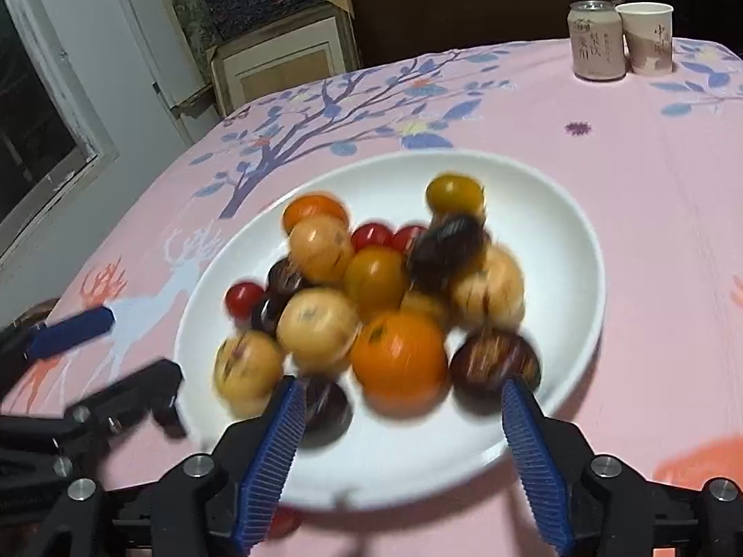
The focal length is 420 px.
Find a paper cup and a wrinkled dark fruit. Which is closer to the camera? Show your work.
Paper cup: pixel (648, 21), depth ~ 35.2 cm
Wrinkled dark fruit: pixel (450, 247), depth ~ 19.8 cm
Depths: 19.8 < 35.2
Answer: wrinkled dark fruit
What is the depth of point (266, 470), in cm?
8.2
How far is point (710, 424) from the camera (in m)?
0.15
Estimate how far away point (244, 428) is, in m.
0.09
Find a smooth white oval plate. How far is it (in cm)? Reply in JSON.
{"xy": [389, 461], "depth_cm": 18.3}
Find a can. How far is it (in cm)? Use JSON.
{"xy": [595, 24], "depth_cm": 37.3}
